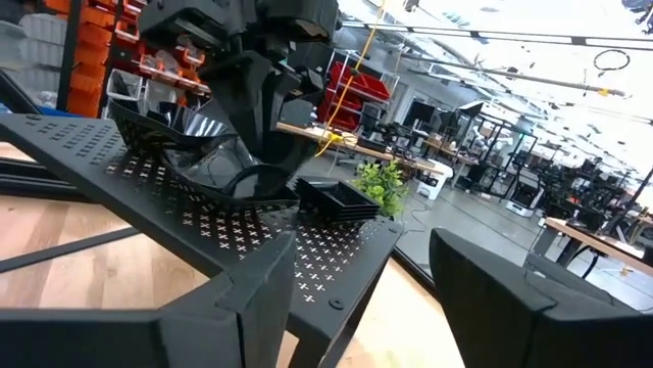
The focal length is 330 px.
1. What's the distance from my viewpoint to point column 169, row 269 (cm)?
40.0
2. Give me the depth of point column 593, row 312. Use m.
0.055
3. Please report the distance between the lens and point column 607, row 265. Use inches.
103.5
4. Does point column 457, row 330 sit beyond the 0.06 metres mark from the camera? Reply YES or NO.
YES.
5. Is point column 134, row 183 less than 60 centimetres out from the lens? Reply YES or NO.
YES.
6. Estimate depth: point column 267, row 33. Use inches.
11.0
